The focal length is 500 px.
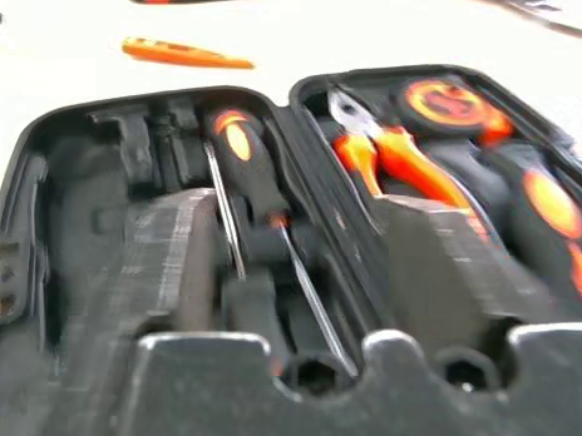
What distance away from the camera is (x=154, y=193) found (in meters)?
0.237

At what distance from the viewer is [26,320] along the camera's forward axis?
18.2cm

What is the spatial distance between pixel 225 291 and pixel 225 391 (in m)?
0.133

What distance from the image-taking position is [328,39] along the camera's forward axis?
1.293 feet

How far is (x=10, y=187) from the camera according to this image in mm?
221

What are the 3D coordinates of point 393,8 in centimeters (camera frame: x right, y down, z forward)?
(9.3, -19.1, 44.6)

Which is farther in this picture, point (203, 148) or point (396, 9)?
point (396, 9)

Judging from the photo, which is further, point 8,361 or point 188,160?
point 188,160

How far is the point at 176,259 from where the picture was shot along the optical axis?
0.072m

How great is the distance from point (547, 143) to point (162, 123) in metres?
0.204

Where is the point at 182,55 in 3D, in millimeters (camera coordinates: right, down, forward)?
(-80, -119, 354)

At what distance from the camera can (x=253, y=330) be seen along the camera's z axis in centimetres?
17.5

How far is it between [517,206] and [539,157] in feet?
0.140

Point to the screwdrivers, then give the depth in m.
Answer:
[255, 182], 0.230 m

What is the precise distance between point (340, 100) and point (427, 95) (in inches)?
1.97

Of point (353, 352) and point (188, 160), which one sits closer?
point (353, 352)

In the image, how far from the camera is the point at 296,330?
0.189m

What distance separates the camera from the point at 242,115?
26.9cm
